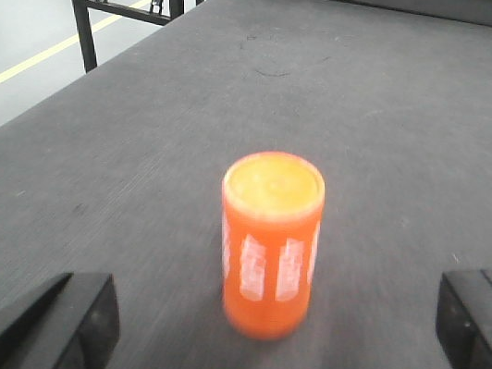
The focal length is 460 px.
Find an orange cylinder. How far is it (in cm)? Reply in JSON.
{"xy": [273, 190], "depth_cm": 24.4}
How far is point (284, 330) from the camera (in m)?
0.218
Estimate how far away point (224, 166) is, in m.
0.340
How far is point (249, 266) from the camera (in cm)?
23.6
